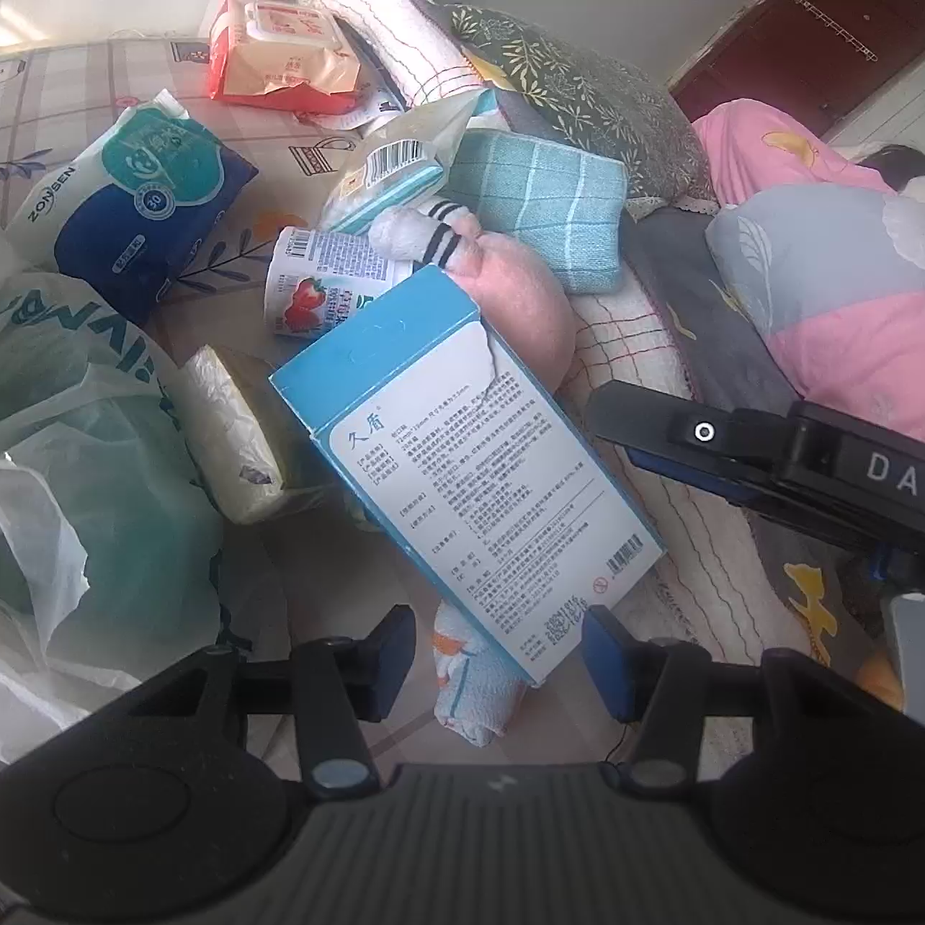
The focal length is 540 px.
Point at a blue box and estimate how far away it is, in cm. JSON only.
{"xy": [467, 461], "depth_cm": 16.7}
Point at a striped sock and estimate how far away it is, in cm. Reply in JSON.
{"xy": [474, 684], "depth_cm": 18.4}
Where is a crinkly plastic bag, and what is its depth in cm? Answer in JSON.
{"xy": [56, 461], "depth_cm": 8.5}
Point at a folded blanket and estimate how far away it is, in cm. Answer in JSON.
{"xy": [629, 349], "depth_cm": 28.2}
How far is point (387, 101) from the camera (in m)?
0.334
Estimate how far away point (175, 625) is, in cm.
10.9
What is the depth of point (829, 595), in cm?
35.2
